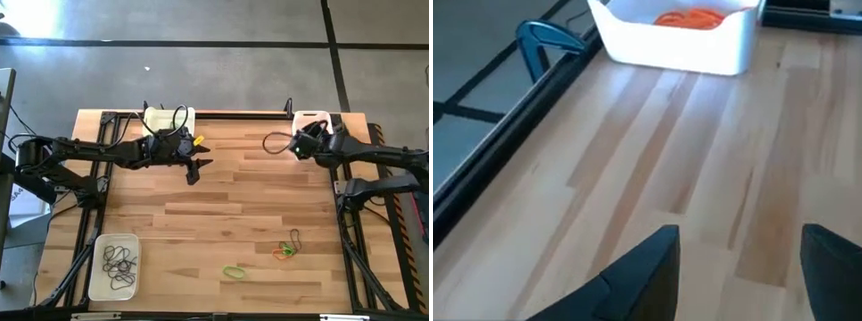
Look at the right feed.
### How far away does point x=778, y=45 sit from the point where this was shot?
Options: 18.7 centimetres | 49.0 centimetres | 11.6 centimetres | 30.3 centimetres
49.0 centimetres

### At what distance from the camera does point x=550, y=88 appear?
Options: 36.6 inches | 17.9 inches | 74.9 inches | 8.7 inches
17.9 inches

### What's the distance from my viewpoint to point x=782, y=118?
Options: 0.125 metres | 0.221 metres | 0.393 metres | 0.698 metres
0.393 metres

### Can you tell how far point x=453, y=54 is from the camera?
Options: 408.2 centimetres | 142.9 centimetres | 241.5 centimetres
241.5 centimetres

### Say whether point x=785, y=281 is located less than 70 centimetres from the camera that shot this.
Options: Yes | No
Yes

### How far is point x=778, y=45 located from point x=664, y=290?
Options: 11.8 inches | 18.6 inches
18.6 inches

